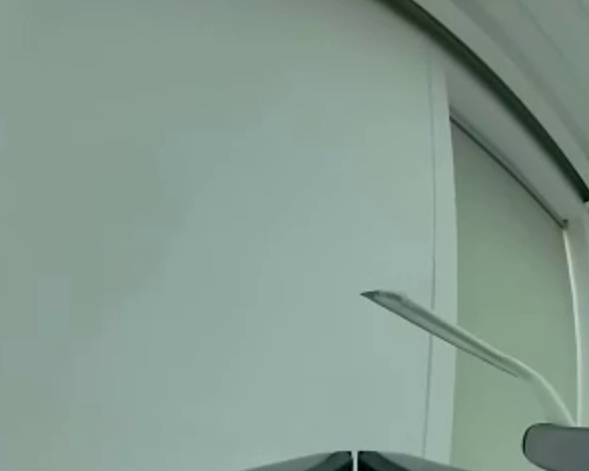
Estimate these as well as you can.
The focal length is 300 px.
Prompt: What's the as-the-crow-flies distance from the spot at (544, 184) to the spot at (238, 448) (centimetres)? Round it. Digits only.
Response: 219

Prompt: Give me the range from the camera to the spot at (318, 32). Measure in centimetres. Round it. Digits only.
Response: 86

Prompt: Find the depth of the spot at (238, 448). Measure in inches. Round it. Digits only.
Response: 15

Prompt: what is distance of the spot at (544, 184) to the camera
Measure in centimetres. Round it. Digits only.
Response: 158

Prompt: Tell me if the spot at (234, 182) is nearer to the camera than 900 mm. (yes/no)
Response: yes

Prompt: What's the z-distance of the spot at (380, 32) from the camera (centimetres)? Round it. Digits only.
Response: 104

